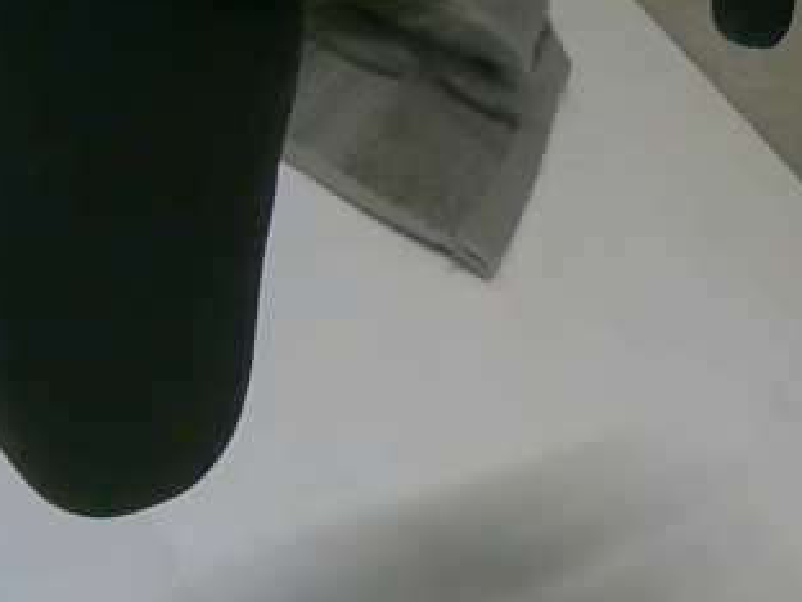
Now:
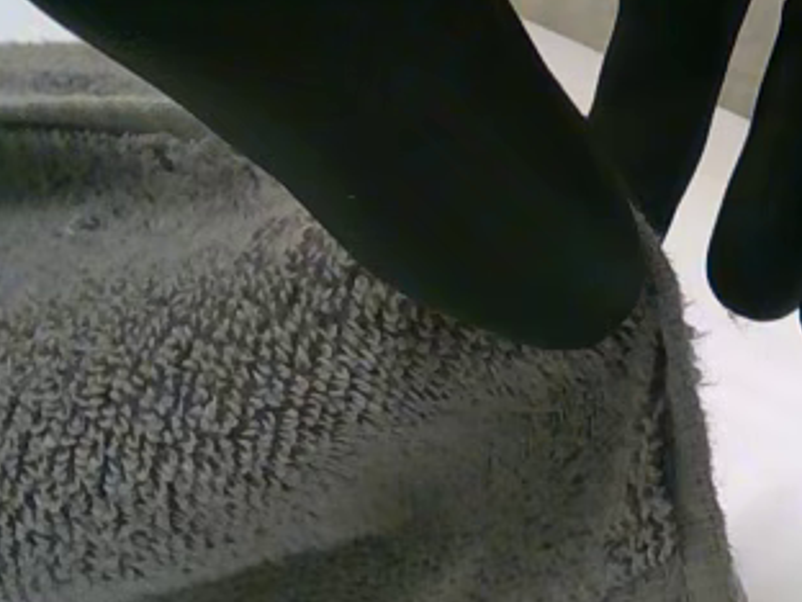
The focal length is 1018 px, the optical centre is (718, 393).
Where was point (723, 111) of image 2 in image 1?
out of view
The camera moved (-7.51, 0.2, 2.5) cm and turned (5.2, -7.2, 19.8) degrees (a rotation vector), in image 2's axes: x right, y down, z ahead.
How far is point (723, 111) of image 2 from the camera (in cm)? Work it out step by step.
Same point in image 1: out of view, so can't triangulate
Depth ≈ 78.3 cm
